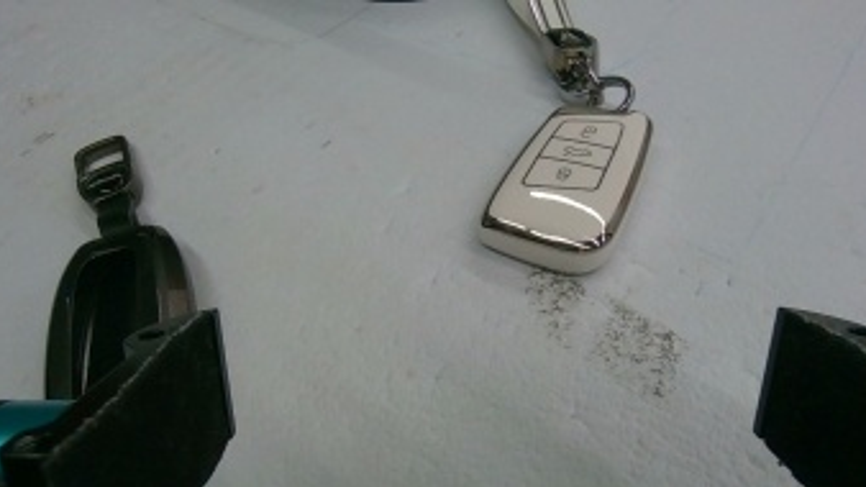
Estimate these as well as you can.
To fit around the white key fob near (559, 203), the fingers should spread 4 centimeters.
